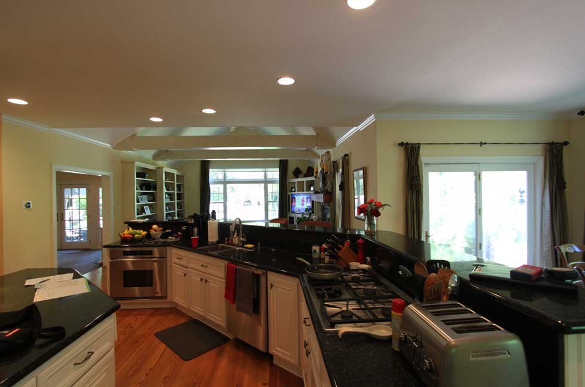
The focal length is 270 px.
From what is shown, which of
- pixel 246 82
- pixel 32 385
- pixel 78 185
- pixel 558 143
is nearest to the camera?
pixel 32 385

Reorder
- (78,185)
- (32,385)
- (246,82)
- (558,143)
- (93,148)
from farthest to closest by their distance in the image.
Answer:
(78,185)
(93,148)
(558,143)
(246,82)
(32,385)

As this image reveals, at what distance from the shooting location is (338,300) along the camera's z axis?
1526 mm

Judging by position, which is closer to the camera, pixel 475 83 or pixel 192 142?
pixel 475 83

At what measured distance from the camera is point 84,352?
1.32 meters

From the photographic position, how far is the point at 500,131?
139 inches

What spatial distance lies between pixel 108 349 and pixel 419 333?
163cm

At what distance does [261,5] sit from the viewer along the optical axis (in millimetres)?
1418

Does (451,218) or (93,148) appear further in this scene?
(93,148)

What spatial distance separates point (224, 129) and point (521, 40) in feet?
21.0

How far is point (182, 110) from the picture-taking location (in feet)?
10.5

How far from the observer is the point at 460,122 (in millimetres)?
3488

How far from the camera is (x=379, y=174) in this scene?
11.2 feet

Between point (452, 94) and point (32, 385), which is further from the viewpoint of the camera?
point (452, 94)

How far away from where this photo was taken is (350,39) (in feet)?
5.76

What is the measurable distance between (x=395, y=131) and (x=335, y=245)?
1816 mm

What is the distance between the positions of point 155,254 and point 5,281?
1.59 metres

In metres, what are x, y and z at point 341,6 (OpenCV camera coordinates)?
(0.26, -1.00, 1.43)

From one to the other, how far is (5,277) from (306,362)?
2416 millimetres

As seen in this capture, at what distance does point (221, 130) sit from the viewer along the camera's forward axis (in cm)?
723

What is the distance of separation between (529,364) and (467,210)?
318 centimetres

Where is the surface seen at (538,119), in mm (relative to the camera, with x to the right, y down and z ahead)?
(3223, -974, 3535)

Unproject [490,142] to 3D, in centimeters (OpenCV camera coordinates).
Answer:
(258, -66, 351)
